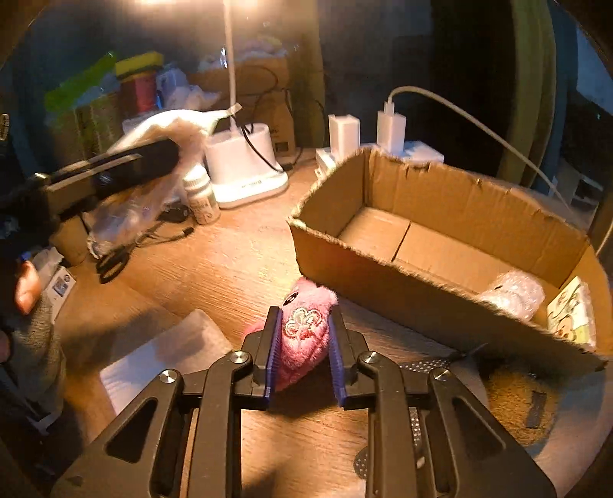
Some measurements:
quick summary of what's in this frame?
A cluttered wooden desk under a lamp, with a two-jaw gripper around a fuzzy pink item, an open carton to the right and another black arm on the left.
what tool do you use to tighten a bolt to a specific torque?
A torque wrench
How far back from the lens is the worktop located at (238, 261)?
~216 mm
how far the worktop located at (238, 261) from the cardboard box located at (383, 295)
~137 mm
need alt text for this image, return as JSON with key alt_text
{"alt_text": "Black robot gripper closing on a pink plush toy on a wooden desk beside an open cardboard box"}
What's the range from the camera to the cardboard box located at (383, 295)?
~136 mm
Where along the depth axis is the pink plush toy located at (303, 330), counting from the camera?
~112 mm
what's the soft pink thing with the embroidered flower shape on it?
A plush toy
